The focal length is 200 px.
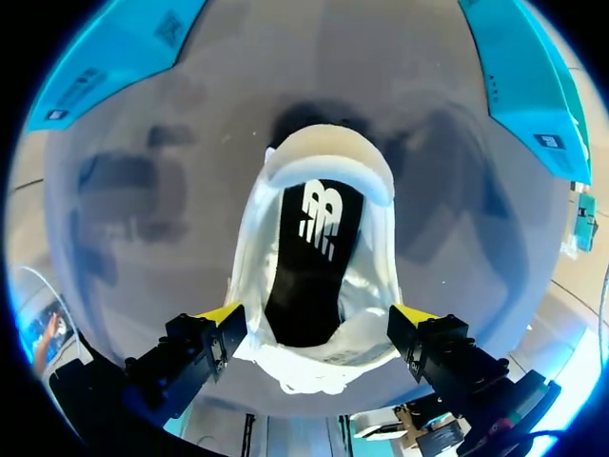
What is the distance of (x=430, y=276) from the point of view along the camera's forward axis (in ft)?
0.742

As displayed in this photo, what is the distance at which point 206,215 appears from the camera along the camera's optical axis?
179mm

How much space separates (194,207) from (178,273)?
0.287 ft

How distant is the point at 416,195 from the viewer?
192 millimetres

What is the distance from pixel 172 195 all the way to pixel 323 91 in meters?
0.184

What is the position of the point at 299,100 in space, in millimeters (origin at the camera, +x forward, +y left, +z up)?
(155, 17, 123)

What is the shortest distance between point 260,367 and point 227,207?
240 millimetres

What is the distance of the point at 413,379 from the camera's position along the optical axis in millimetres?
310

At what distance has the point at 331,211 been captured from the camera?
0.141 meters

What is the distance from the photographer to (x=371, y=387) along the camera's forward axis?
29.8 cm

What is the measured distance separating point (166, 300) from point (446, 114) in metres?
0.422

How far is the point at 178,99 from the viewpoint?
137 millimetres

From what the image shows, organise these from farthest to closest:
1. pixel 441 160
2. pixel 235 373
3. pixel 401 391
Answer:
pixel 401 391, pixel 235 373, pixel 441 160

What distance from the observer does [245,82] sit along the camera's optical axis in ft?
0.469

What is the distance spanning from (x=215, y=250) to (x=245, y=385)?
0.264 meters

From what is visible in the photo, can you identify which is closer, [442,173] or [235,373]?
[442,173]

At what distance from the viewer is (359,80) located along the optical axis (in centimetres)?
15.2

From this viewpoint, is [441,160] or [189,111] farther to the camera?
[441,160]

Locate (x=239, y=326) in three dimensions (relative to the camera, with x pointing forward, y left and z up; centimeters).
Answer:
(9.4, 4.2, -4.9)

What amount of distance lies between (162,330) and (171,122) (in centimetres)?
29.8

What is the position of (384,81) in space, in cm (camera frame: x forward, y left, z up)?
(15.3, -6.8, 15.6)

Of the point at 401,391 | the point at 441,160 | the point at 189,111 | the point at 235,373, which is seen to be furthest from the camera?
the point at 401,391
